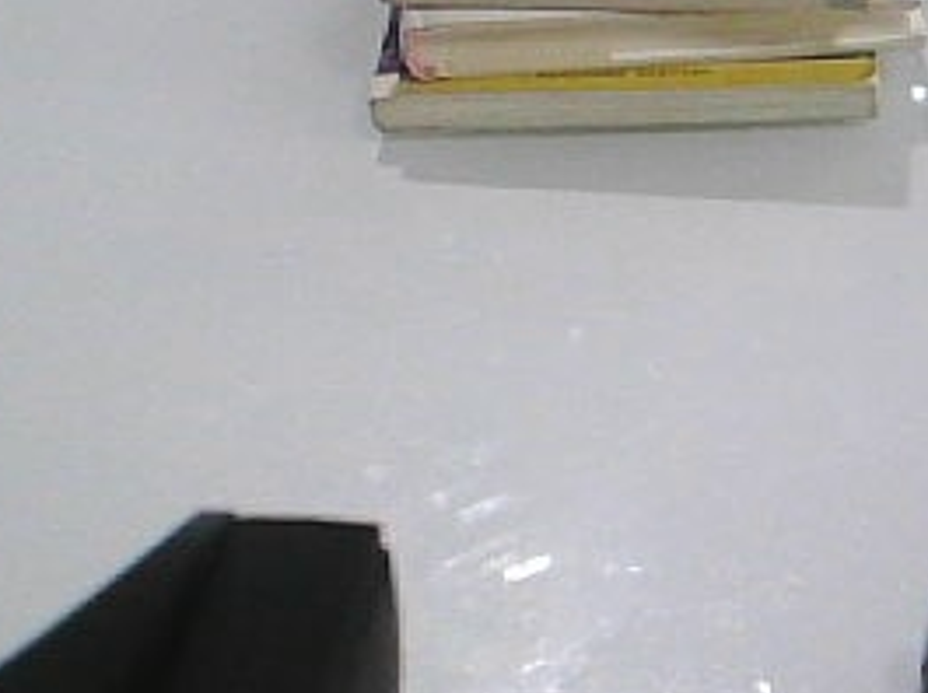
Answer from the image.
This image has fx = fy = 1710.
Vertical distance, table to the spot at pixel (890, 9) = 3.2 cm
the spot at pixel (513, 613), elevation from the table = 0.0 cm
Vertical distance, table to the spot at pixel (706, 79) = 1.6 cm
